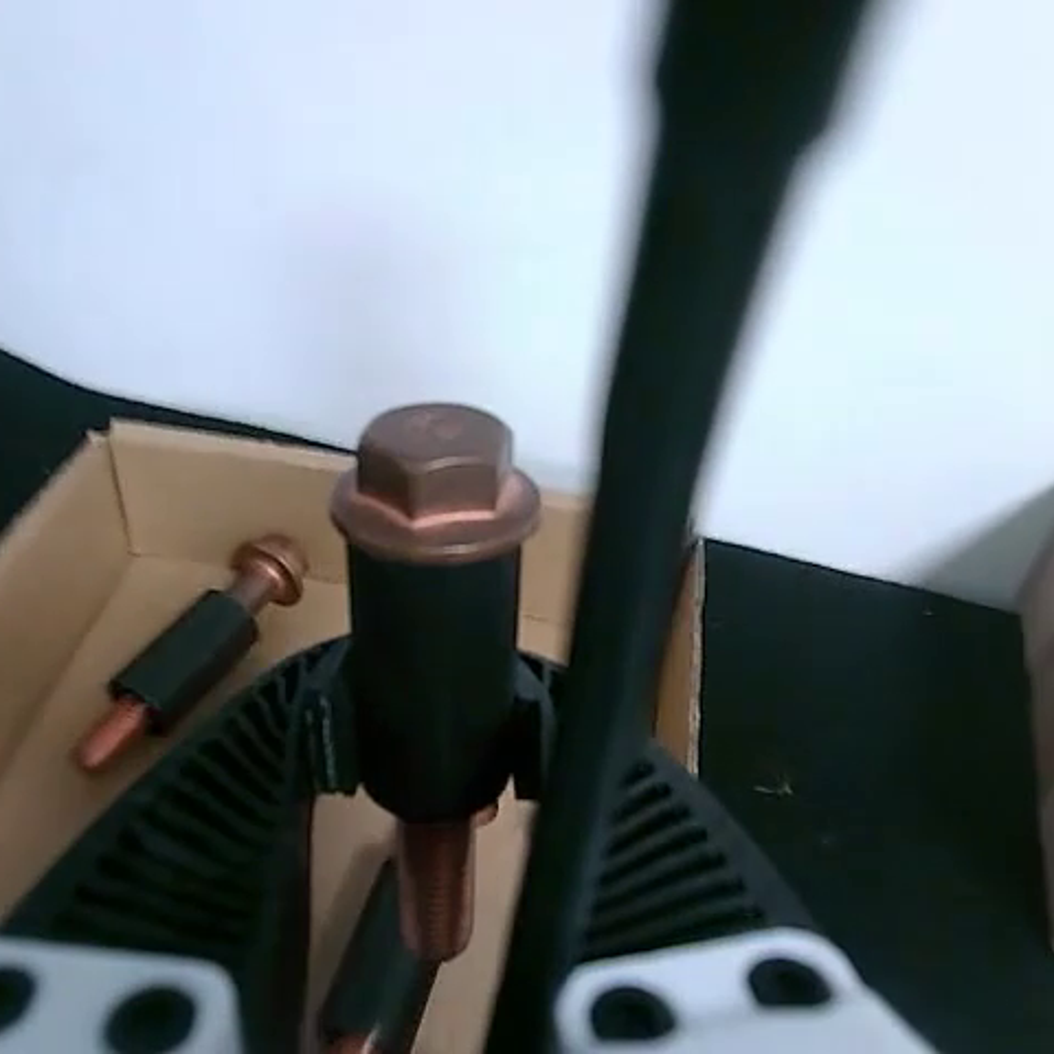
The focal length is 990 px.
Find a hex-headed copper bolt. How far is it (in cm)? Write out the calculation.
Location: (157, 692)
Edge pixels: (81, 766), (295, 545)
Size in pixels = √((295 - 81)² + (766 - 545)²) = 308 px
Physical size ≈ 8.0 cm
Depth = focal length × physical size / size in pixels = 990 × 8.0 / 308 = 25.7 cm
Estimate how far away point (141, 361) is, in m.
0.33
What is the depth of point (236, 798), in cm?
9.6
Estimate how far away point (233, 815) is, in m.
0.09
